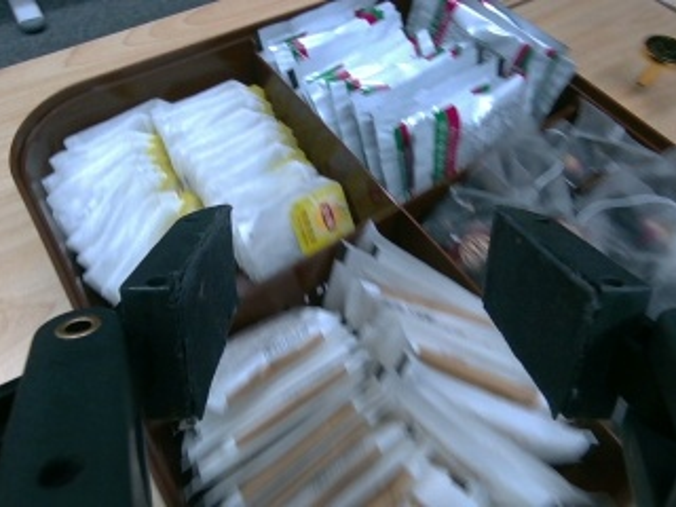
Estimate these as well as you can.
From the camera's viewpoint, the closer of the spot at pixel [339, 132] and the spot at pixel [404, 425] is the spot at pixel [404, 425].
In this image, the spot at pixel [26, 70] is behind the spot at pixel [398, 296] by roughly 12.0 cm.
The spot at pixel [577, 408] appears at a camera distance of 8.0 cm.
In this image, the depth of the spot at pixel [377, 132] is roughly 21.1 cm.
The z-distance from the camera to the spot at pixel [100, 191] is 20.0 cm.
The distance from the spot at pixel [100, 191] to the spot at pixel [398, 296] is 13.8 cm.
